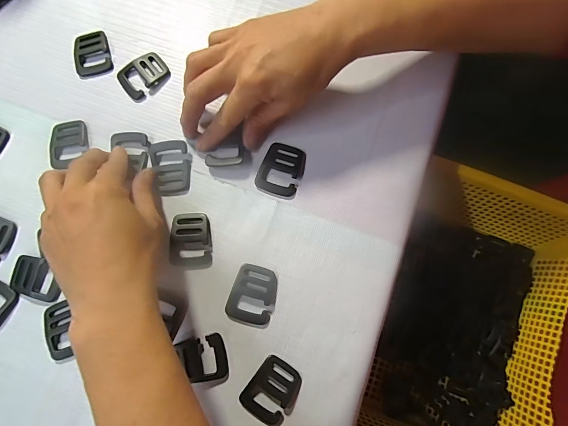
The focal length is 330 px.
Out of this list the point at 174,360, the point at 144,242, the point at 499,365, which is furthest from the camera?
the point at 499,365

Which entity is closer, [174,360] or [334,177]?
[174,360]

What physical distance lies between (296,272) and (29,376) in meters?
0.222

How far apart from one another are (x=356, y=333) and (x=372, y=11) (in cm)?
22.8

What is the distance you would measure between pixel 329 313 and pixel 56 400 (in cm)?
21.9

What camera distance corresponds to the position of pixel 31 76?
0.307m

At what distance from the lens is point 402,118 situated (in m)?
0.283

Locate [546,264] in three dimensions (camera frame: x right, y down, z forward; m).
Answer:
(0.319, 0.063, 0.402)

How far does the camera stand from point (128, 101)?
297 mm

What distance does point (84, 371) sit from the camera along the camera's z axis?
0.185 m

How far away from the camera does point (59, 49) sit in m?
0.309

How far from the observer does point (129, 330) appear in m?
0.187

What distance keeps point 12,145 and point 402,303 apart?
440 millimetres

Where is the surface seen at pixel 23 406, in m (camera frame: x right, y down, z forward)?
(-0.199, 0.148, 0.252)

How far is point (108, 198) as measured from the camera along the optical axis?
8.38 inches

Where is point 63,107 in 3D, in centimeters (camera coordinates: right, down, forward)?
(-19.9, -9.5, 29.9)

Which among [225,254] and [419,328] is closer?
[225,254]

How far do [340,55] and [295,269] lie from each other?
0.160 meters

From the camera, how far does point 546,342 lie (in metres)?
0.359

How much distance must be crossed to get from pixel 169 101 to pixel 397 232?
227 millimetres

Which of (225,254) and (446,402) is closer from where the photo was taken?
(225,254)

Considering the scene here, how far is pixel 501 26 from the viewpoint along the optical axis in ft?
0.777

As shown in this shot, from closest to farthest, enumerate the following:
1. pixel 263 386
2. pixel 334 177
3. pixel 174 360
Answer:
pixel 174 360
pixel 263 386
pixel 334 177
